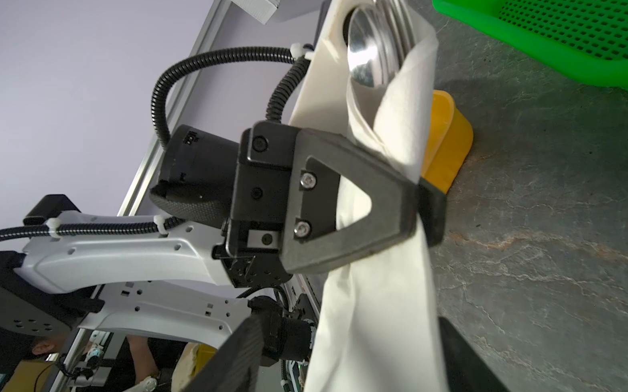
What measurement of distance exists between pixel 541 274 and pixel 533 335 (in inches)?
2.00

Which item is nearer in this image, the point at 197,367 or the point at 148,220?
the point at 148,220

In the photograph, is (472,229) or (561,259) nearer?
(561,259)

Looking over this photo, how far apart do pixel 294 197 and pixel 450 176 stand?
0.935 feet

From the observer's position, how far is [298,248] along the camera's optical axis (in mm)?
124

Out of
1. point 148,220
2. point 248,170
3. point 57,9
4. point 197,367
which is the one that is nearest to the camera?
point 248,170

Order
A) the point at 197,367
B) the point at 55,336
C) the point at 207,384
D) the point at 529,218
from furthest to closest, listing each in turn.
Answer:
the point at 197,367 > the point at 55,336 > the point at 529,218 > the point at 207,384

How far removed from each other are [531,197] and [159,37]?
709 mm

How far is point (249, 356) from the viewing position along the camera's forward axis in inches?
3.64

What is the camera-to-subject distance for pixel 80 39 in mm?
561

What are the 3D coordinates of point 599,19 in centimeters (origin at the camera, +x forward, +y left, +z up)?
(24.4, -30.4, 17.6)

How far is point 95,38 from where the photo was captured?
56.5 centimetres

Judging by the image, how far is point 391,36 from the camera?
0.300ft

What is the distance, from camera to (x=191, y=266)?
0.910 ft

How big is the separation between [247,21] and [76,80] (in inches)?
13.98

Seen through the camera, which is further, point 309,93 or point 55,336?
point 55,336

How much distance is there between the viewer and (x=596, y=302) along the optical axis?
19.6 cm

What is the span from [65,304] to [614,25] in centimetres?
63.8

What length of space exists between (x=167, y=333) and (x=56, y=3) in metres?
0.59

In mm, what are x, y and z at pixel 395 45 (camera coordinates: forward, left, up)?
(91, -29, 51)

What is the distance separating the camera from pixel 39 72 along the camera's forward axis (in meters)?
0.56

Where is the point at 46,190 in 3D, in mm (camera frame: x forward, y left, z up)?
(622, 542, 14)

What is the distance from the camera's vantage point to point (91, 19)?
55.5 centimetres
